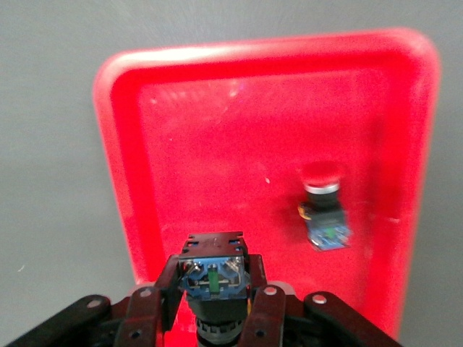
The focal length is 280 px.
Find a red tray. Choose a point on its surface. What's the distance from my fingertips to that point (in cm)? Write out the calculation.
Where the fingertips would meet: at (216, 282), depth ≈ 16.4 cm
Red tray: at (213, 128), depth ≈ 25.5 cm
Ahead = object depth - fingertip depth = 25.5 - 16.4 = 9.1 cm
Right of the fingertips ≈ -0.8 cm
Down from the fingertips ≈ -10.6 cm
Distance = √(ahead² + right² + down²) = √(9.1² + (-0.8)² + (-10.6)²) = 14.0 cm
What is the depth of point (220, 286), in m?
0.140
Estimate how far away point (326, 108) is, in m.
0.244
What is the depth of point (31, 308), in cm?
34.0
